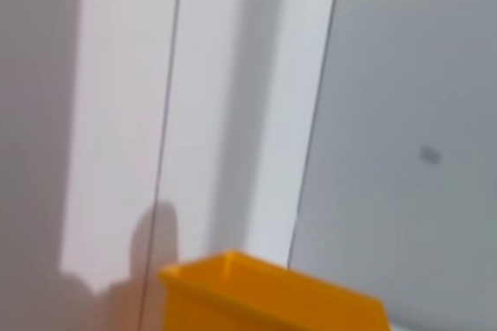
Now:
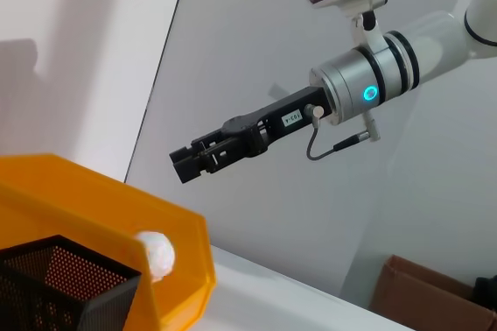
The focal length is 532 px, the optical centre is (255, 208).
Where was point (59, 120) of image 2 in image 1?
[236, 217]
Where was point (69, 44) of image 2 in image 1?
[241, 151]
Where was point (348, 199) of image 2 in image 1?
out of view
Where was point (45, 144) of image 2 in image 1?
[226, 241]
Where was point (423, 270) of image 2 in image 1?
out of view
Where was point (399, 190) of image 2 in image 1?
out of view
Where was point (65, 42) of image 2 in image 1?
[238, 151]
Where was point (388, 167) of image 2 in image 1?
out of view
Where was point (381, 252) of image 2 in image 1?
out of view
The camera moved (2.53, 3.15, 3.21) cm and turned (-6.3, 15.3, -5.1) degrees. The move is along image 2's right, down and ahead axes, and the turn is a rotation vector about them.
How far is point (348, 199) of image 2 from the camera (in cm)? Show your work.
Match in image 1: out of view, so can't triangulate
Depth by eye ≈ 83.3 cm
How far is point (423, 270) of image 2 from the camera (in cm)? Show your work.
Match in image 1: out of view, so can't triangulate
Depth by eye ≈ 267.4 cm
